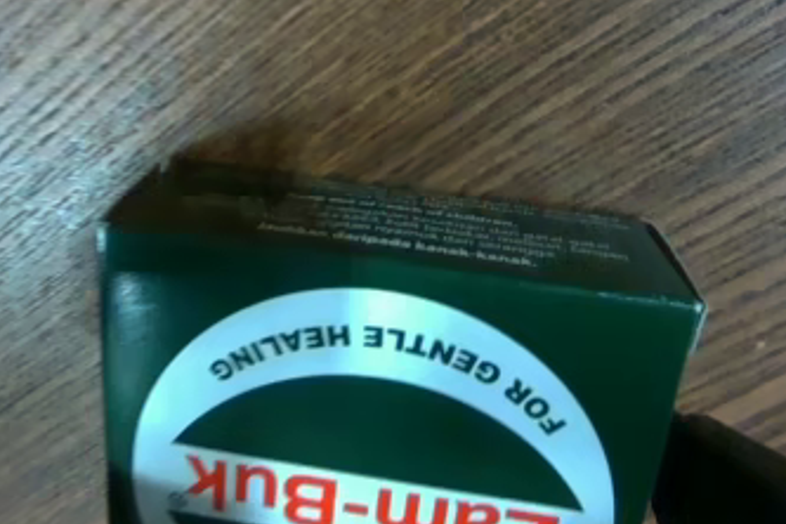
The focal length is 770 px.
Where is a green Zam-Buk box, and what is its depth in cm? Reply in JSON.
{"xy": [393, 355], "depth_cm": 8.3}
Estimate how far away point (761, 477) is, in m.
0.07
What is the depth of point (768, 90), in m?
0.09
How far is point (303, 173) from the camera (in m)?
0.10
